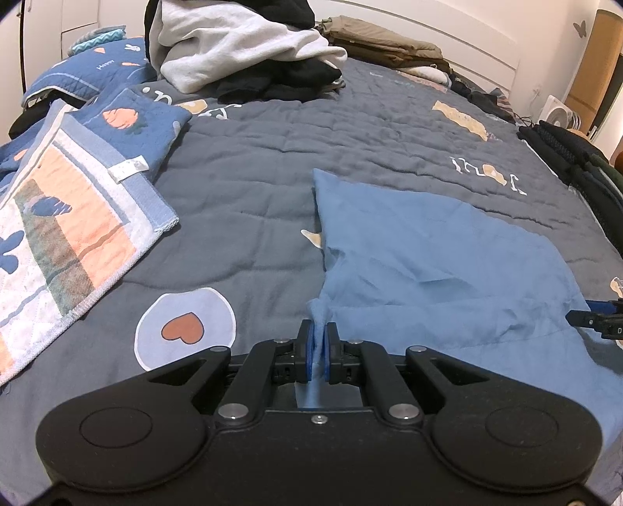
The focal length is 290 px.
Input: How much distance separates the camera from the spot at 196,100?
Output: The depth at the spot at 196,100 is 411 millimetres.
Input: Depth reading at the spot at 386,153?
Output: The spot at 386,153 sits 401 millimetres from the camera.
Input: Check the photo: how much farther is the spot at 335,201 than the spot at 327,306?
Output: Taking the spot at 327,306 as the reference, the spot at 335,201 is farther away by 74 millimetres.
Input: which one is more distant the spot at 172,190 or the spot at 213,332
Output: Of the spot at 172,190 and the spot at 213,332, the more remote from the camera is the spot at 172,190.
Input: Estimate the camera's range to the spot at 127,269.
Output: The depth at the spot at 127,269 is 183 millimetres.
Input: How far apart, point to point, are the spot at 172,190 and the spot at 213,332?
Output: The real-world distance between the spot at 172,190 and the spot at 213,332 is approximately 159 millimetres.
Input: How far is the spot at 335,201 to the spot at 327,306?
Output: Going straight from the spot at 335,201 to the spot at 327,306 covers 108 millimetres.
